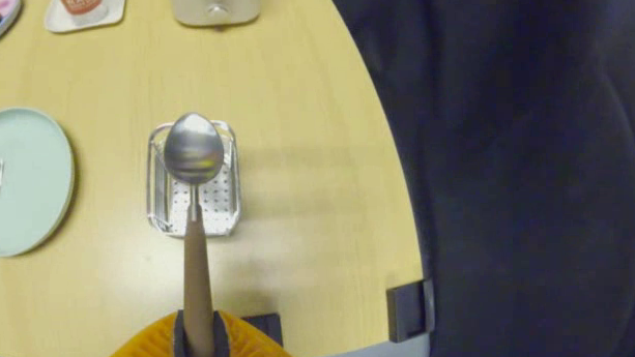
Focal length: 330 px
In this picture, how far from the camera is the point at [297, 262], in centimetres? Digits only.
34.5
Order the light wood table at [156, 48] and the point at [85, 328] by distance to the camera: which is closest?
point at [85, 328]
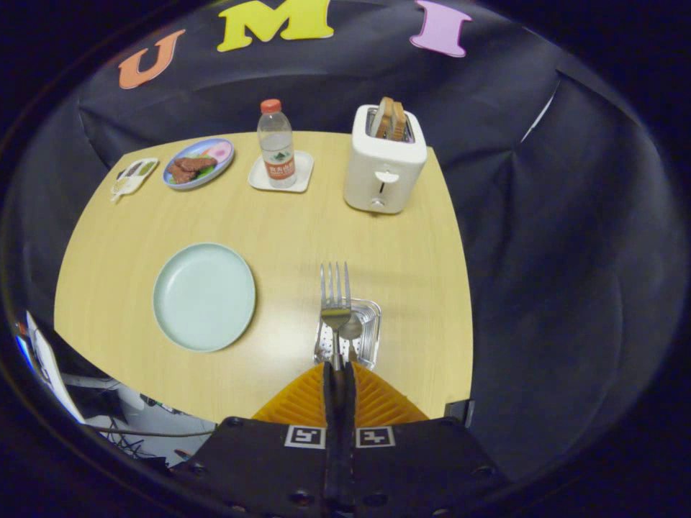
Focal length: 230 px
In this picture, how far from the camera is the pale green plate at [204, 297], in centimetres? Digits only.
33.5
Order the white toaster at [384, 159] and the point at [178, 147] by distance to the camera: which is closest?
white toaster at [384, 159]
